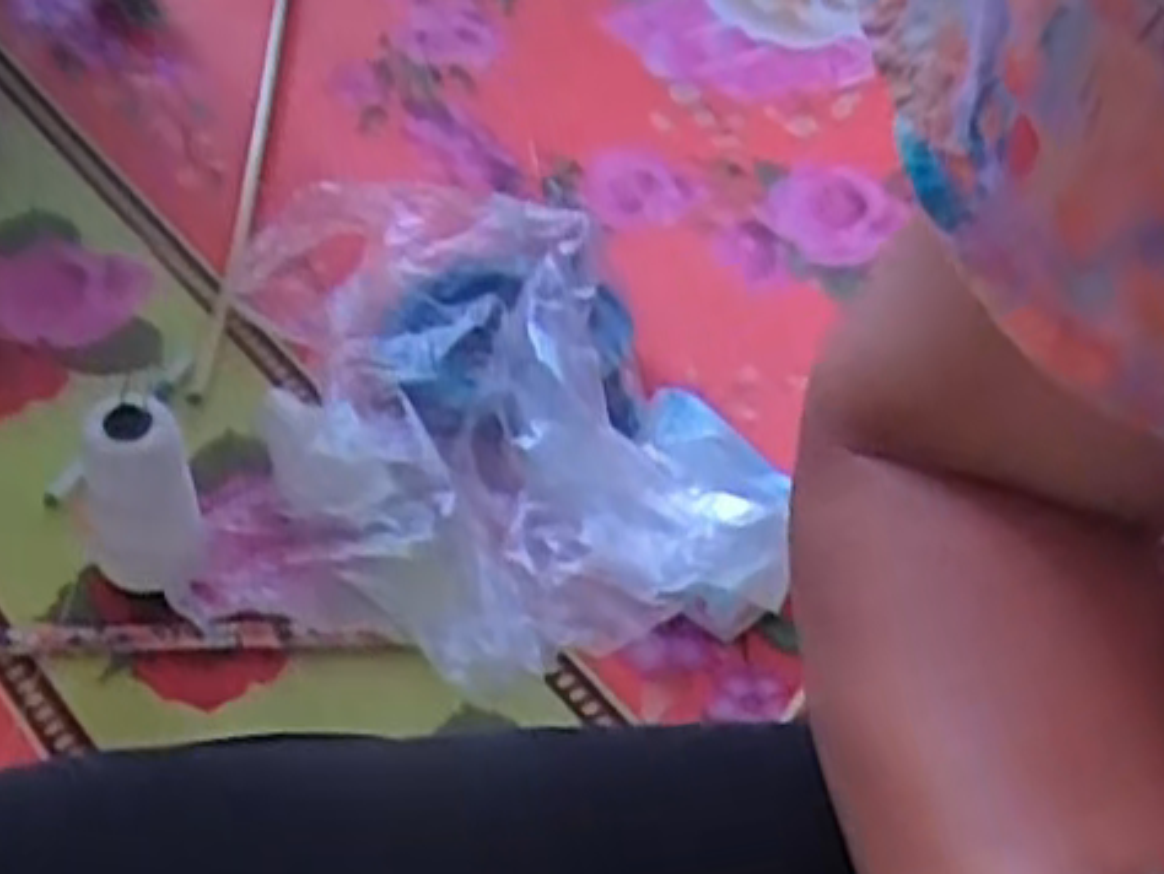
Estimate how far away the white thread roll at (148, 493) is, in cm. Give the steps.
Opposite edges: (127, 394), (152, 592)
Physical size ≈ 9.7 cm
Apparent size = √((152 - 127)² + (592 - 394)²) = 200 px
Focal length ≈ 1610 px
Distance = focal length · physical size / apparent size = 1610 · 9.7 / 200 = 78.1 cm
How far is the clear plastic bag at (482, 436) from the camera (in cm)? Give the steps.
Opposite edges: (170, 591), (786, 587)
Physical size ≈ 32.1 cm
Apparent size = √((786 - 170)² + (591 - 587)²) = 616 px
Distance = focal length · physical size / apparent size = 1610 · 32.1 / 616 = 83.9 cm
